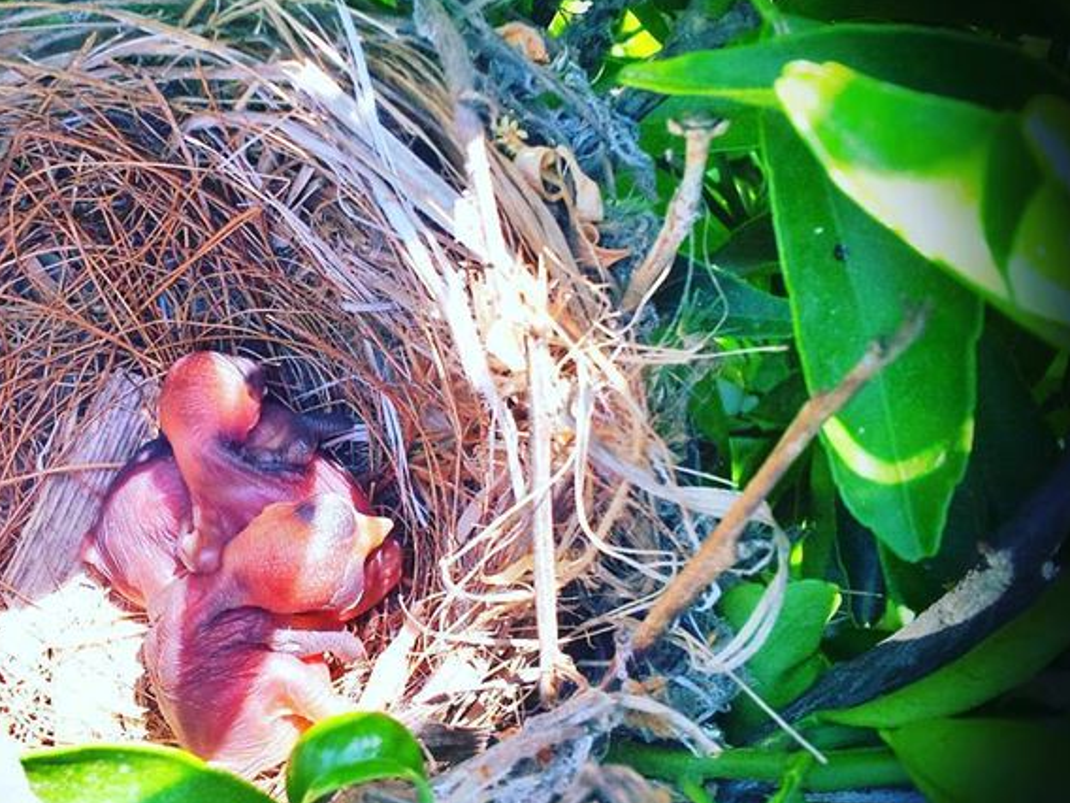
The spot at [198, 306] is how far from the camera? Approximately 24.1 cm
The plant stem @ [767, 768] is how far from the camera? Approximately 16.7 cm
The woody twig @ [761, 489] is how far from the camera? Approximately 15.0 cm
